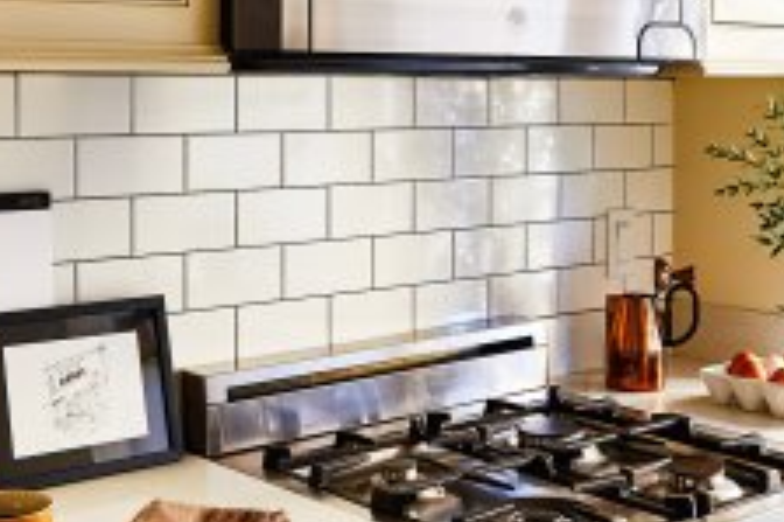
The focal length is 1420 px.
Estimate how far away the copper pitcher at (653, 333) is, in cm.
229.7
